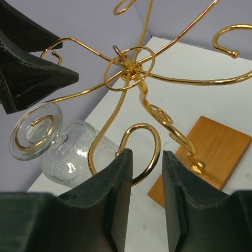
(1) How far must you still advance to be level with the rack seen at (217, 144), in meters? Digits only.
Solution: 0.190
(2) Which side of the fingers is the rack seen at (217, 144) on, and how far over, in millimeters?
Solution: 138 right
